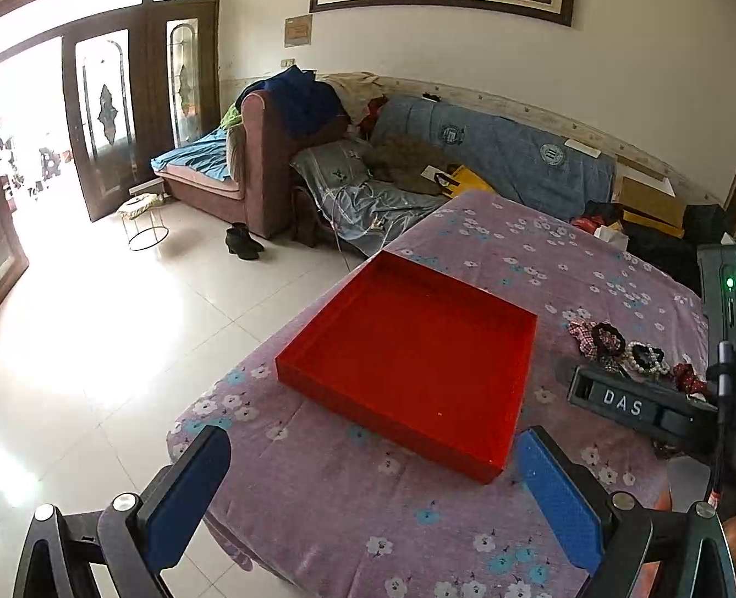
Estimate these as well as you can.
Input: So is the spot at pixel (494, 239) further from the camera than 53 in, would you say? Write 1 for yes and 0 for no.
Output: 0
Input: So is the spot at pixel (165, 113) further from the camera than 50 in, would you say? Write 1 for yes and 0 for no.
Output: 1
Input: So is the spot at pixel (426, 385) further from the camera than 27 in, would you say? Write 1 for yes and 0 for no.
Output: 0
